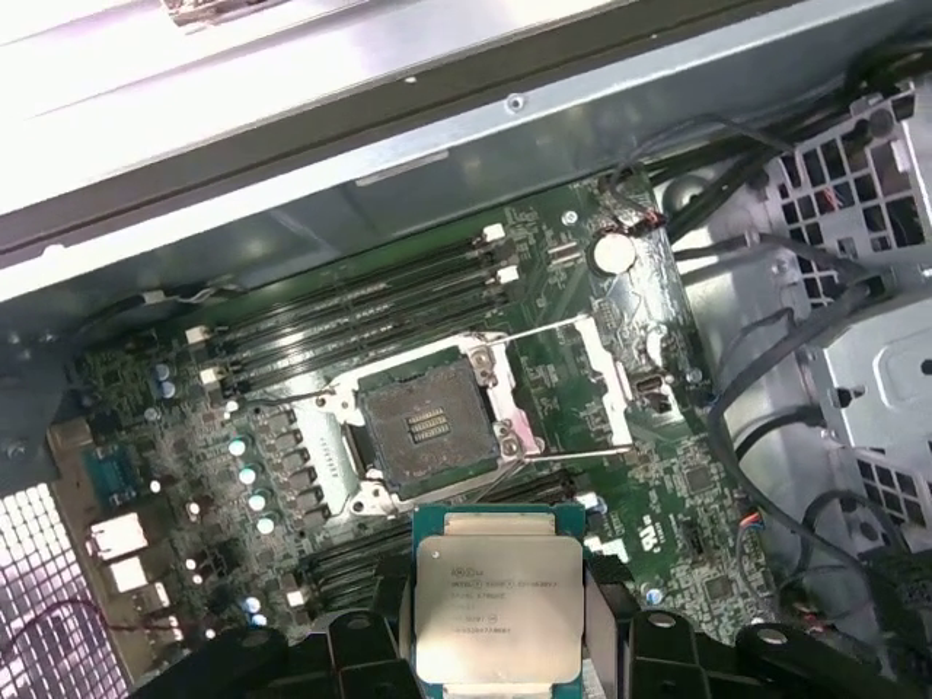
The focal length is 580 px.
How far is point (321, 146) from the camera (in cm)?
13.7
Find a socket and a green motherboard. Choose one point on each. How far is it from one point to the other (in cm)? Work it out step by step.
Socket: at (423, 423), depth: about 28.9 cm
Green motherboard: at (683, 503), depth: about 29.7 cm
Difference across the image: about 14.1 cm
Depth difference = 29.7 - 28.9 = 0.8 cm
Distance = sqrt(difference across the image^2 + depth difference^2) = sqrt(14.1^2 + 0.8^2) = 14.1 cm
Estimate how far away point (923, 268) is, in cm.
22.0
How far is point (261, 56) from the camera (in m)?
0.305
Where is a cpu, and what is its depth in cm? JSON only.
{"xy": [500, 599], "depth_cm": 14.2}
